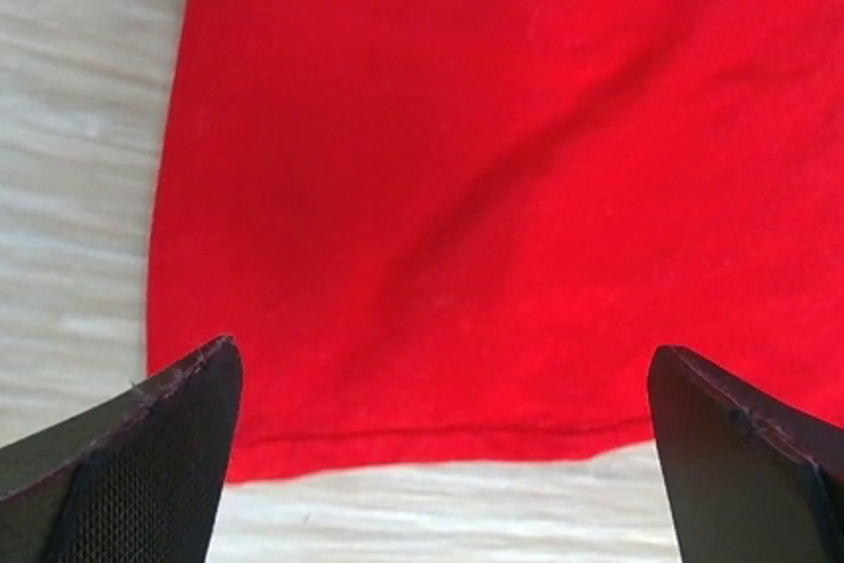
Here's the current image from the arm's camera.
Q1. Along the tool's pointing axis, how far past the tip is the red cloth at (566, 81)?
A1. approx. 9.9 cm

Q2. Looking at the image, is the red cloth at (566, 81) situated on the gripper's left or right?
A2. right

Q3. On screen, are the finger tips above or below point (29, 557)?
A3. above

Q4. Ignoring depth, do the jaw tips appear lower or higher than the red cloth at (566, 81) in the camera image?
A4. lower

